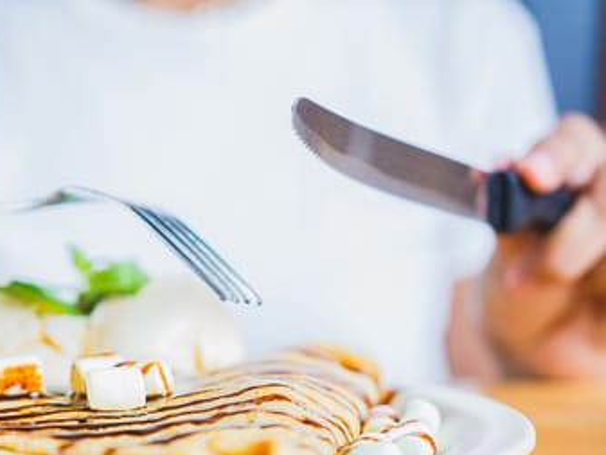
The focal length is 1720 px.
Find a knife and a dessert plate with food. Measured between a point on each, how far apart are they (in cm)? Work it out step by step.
Knife: pixel (425, 175), depth ≈ 61.8 cm
Dessert plate with food: pixel (96, 432), depth ≈ 47.9 cm
Offset across the image ≈ 14.3 cm
Depth offset = 61.8 - 47.9 = 13.9 cm
Distance = √(offset across the image² + depth offset²) = √(14.3² + 13.9²) = 19.9 cm
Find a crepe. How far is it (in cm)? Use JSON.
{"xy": [98, 448], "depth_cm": 45.8}
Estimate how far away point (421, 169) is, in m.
0.612
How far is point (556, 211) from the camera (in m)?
0.809
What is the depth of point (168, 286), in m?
0.668
